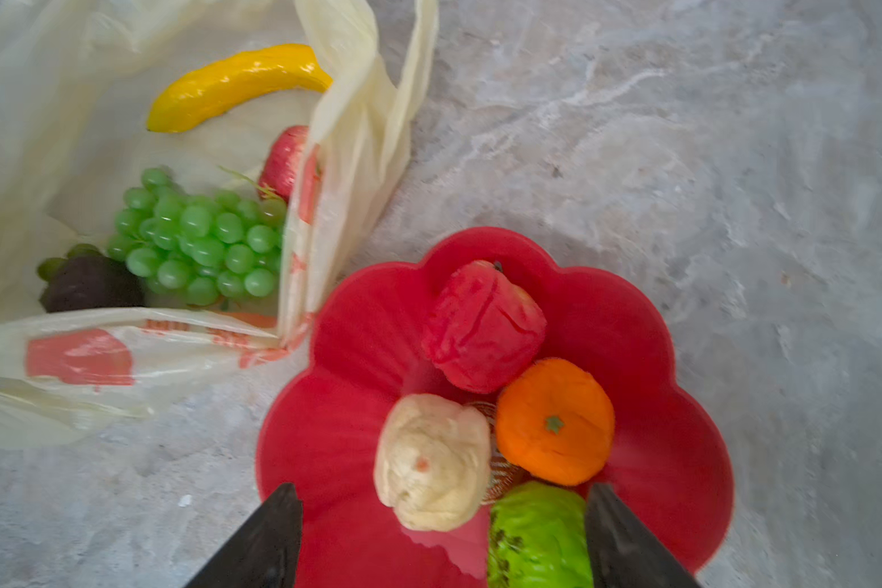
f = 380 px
> Straight-line distance, gripper fingertips to the red dish at column 629, row 336? Roughly is fine. Don't use digits.
Eighteen centimetres.
> Straight-line distance, gripper fingertips to the green apple at column 539, row 546? Roughly is fine. Don't use digits.
Twelve centimetres.
> Straight-line distance, gripper fingertips to the red fruit at column 482, row 325? Roughly is fine. Don't use digits.
Twelve centimetres.
